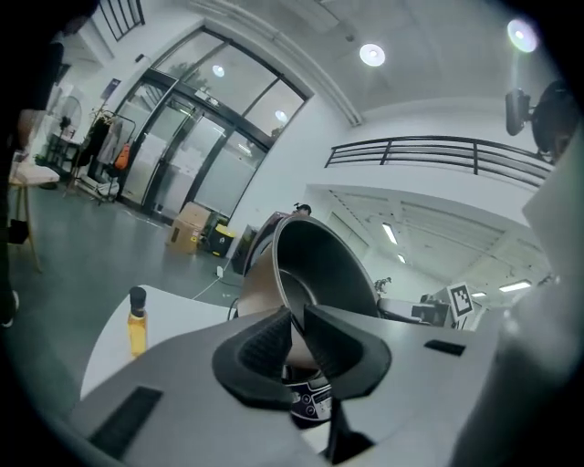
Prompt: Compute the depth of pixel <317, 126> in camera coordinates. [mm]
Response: Maybe 2949 millimeters.

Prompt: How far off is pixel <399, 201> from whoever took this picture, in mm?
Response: Close to 2083 millimeters.

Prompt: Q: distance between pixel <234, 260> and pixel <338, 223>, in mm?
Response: It's about 3377 millimeters.

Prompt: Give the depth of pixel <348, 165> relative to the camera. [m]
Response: It's roughly 2.745 meters from the lens.

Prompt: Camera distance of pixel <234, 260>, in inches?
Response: I'd estimate 101.3 inches.

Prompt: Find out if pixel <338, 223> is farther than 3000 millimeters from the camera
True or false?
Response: True

